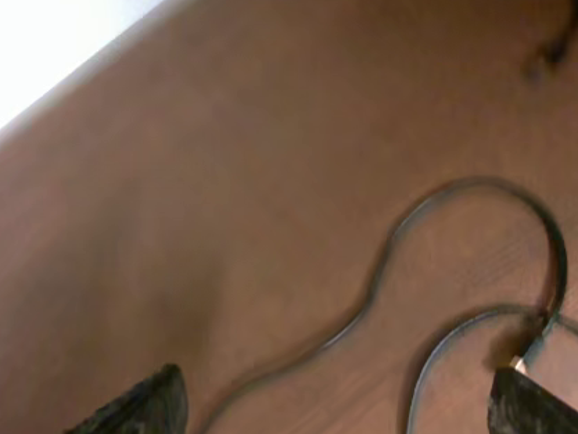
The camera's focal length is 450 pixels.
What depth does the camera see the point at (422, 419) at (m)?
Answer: 0.262m
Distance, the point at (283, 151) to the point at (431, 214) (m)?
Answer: 0.125m
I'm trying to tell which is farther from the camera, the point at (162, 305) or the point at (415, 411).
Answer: The point at (162, 305)
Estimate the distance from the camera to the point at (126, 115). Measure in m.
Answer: 0.417m
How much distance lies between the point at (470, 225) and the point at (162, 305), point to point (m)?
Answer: 0.228m
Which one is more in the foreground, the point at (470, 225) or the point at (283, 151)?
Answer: The point at (470, 225)
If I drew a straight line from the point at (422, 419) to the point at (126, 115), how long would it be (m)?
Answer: 0.344m
